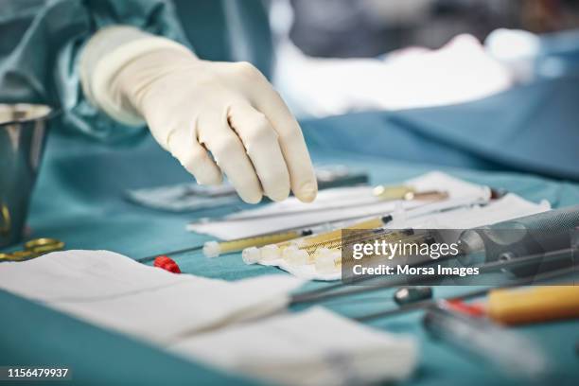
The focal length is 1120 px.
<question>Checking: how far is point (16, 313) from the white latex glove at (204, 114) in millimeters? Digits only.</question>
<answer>232</answer>
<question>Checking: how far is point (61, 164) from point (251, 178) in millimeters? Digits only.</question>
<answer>338</answer>
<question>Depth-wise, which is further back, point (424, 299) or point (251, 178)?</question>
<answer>point (251, 178)</answer>
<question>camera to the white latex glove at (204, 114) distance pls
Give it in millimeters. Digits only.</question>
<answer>868</answer>
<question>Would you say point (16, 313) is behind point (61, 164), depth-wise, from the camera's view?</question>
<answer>no</answer>
